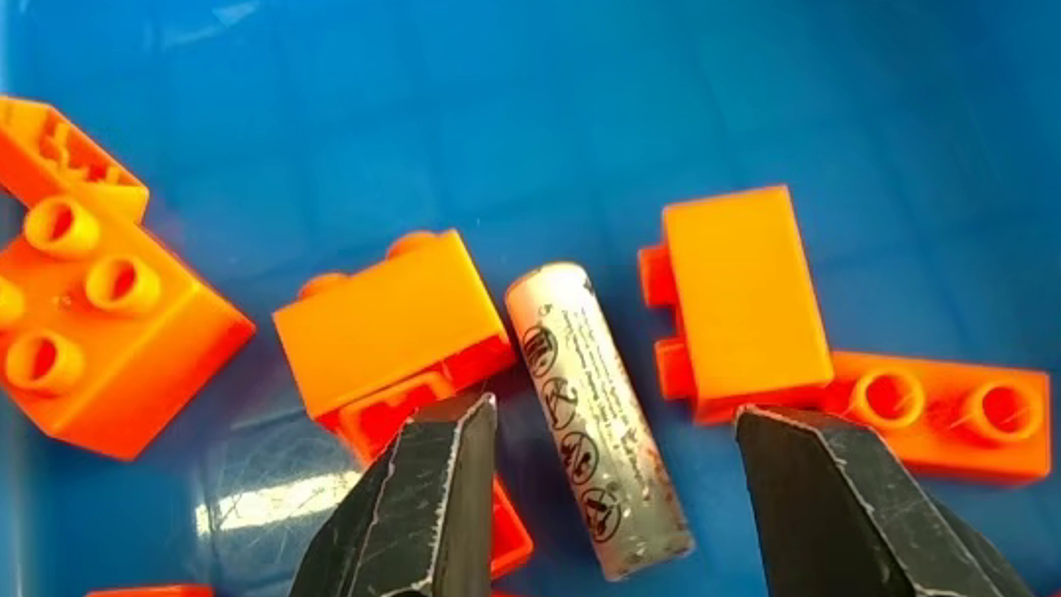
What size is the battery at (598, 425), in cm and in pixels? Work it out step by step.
True size ≈ 4.5 cm
Edge pixels: (538, 267), (652, 565)
Size in pixels = √((652 − 538)² + (565 − 267)²) = 319 px
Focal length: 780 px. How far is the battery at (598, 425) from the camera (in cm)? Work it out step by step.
Depth = focal length × true size ÷ size in pixels = 780 × 4.5 ÷ 319 = 11.0 cm
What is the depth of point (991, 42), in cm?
13.3
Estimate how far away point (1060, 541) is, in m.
0.106
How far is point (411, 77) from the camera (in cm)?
14.3
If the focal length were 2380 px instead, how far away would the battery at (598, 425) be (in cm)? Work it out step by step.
Depth = focal length × true size ÷ size in pixels = 2380 × 4.5 ÷ 319 = 33.6 cm
